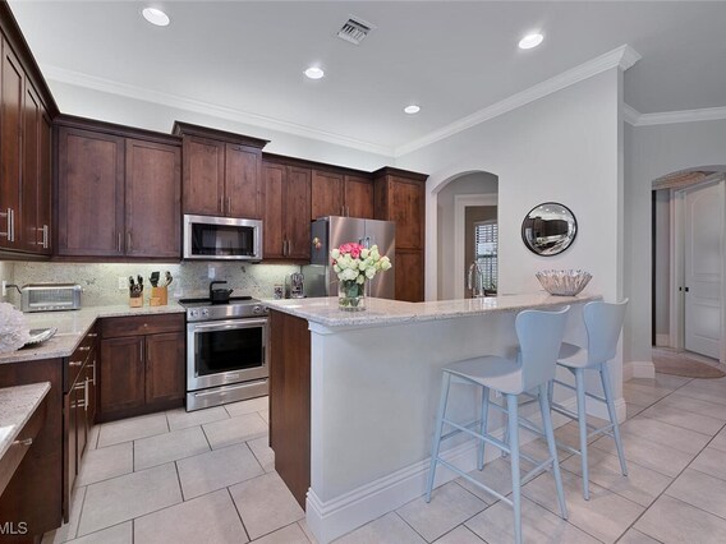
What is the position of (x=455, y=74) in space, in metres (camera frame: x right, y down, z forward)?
(0.85, -1.84, 3.22)

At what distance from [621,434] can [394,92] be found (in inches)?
144

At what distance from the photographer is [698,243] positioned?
513cm

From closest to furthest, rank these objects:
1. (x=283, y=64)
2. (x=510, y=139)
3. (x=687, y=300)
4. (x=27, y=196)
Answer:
(x=27, y=196) → (x=283, y=64) → (x=510, y=139) → (x=687, y=300)

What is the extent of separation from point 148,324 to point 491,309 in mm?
2774

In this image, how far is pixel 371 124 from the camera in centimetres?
435

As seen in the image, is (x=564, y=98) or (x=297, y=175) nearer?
(x=564, y=98)

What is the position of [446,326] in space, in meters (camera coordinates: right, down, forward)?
(0.52, 0.34, 2.15)

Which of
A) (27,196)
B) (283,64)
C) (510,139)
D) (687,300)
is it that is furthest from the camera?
(687,300)

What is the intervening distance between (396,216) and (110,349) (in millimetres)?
3413

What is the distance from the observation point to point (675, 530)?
1.79 metres

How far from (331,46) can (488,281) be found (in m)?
4.61

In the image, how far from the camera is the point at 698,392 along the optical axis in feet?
12.2

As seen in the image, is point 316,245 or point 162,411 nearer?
point 162,411

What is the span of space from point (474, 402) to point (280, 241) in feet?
8.70

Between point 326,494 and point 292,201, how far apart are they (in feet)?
10.2

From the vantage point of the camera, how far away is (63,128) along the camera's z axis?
276cm

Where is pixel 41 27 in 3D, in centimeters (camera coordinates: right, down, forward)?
(-242, -184, 246)

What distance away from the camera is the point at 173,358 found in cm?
302

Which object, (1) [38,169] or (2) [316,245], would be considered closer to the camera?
(1) [38,169]

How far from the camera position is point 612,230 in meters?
2.91

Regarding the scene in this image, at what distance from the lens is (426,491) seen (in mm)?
2018

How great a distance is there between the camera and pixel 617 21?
252 cm
